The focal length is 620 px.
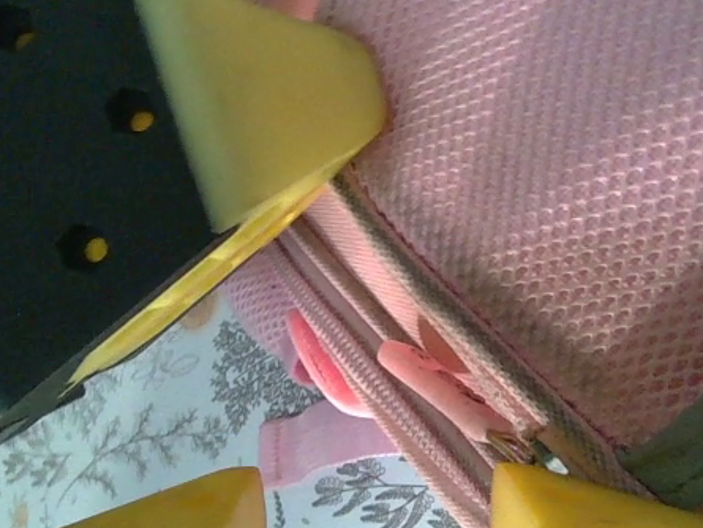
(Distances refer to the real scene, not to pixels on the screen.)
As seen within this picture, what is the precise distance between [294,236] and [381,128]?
0.034 m

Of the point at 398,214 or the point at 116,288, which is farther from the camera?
the point at 398,214

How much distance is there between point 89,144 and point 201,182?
14 millimetres

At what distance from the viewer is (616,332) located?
81mm

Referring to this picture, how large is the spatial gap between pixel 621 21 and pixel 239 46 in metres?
0.050

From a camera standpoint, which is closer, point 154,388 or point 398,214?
point 398,214

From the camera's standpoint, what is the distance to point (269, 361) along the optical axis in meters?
0.257

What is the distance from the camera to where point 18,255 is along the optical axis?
73 millimetres

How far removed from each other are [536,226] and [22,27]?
0.071m

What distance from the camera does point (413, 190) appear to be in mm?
96

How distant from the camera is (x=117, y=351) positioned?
100mm

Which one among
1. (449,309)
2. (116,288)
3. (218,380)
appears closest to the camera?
(116,288)

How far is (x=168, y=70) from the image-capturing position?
0.076m

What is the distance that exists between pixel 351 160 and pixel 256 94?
0.086 feet

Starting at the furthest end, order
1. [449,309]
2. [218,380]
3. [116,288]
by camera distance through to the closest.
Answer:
[218,380]
[449,309]
[116,288]

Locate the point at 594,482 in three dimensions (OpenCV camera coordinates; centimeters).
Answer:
(3.4, 3.0, 8.4)

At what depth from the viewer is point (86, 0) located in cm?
7.5

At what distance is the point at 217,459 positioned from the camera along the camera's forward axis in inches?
10.28

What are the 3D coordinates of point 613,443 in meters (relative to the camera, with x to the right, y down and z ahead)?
(0.036, 0.025, 0.084)

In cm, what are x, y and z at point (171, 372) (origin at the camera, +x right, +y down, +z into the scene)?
(-8.5, 5.1, 29.4)

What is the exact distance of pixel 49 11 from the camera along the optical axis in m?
0.075

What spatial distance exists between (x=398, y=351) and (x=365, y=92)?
1.74 inches
